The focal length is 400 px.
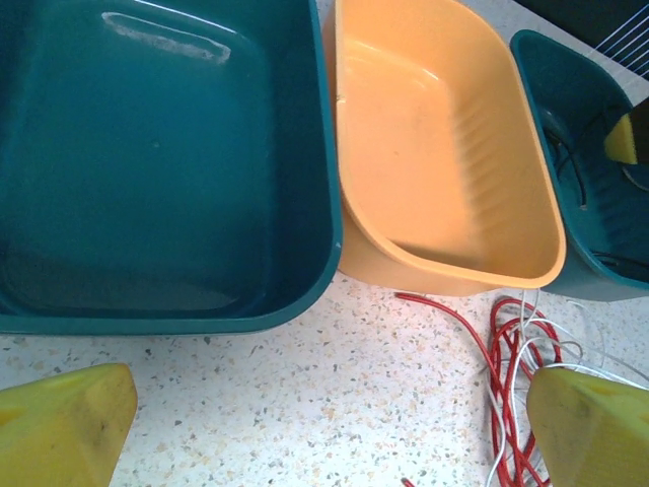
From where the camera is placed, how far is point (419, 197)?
30.0 centimetres

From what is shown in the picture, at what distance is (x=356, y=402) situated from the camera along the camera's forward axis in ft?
0.723

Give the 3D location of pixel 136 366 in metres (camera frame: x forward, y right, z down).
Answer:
(0.183, -0.088, 0.058)

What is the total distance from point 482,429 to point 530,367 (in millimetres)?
67

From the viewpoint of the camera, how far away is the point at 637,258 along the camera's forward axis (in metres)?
0.353

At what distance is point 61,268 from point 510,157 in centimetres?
29.8

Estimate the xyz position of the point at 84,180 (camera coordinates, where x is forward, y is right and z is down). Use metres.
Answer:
(0.202, -0.124, -0.032)

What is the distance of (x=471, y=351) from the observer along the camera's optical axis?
0.268 m

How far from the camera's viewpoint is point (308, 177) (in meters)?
0.208

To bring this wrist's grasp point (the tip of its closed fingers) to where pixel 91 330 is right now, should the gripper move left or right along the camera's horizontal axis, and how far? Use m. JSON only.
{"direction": "left", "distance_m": 0.075}

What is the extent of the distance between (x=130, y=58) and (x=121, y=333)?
19.1 cm

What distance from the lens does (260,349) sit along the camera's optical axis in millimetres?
210

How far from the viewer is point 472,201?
31.8 centimetres

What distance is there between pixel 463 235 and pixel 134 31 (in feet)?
0.882

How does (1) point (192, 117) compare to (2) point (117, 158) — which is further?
(1) point (192, 117)

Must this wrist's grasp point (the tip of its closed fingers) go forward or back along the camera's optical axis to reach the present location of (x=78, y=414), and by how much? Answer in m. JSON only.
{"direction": "back", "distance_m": 0.018}

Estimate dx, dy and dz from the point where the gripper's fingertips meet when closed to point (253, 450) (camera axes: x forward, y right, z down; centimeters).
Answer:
(9.6, -3.6, 6.6)

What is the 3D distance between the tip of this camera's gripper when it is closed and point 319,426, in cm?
13.0

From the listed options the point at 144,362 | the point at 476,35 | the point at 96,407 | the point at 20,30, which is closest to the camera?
the point at 96,407

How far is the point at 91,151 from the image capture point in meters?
0.209

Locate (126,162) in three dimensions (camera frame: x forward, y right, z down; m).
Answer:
(0.215, -0.109, -0.044)

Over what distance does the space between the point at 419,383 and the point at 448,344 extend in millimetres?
37

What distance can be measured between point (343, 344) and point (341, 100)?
0.450 feet

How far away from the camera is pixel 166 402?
0.597ft

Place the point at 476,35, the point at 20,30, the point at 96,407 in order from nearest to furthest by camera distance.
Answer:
the point at 96,407 → the point at 20,30 → the point at 476,35

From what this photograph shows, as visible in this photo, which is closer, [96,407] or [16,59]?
[96,407]

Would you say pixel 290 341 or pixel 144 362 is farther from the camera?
pixel 290 341
